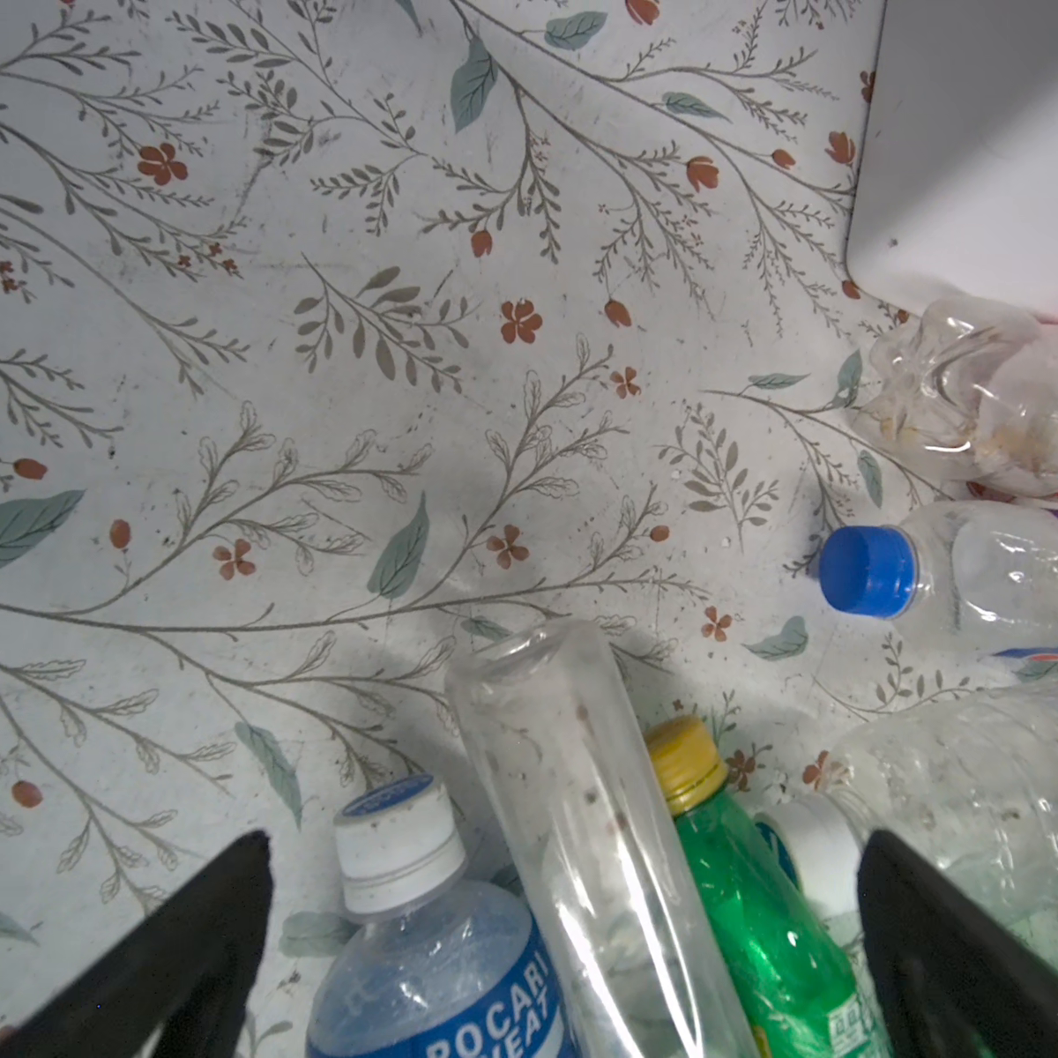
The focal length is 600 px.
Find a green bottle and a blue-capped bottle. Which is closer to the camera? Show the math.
Green bottle: pixel (793, 975), depth ≈ 15.2 cm
Blue-capped bottle: pixel (993, 578), depth ≈ 20.2 cm
Depths: 15.2 < 20.2
Closer: green bottle
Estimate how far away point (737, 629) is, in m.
0.227
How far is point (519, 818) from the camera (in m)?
0.139
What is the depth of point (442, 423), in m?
0.210
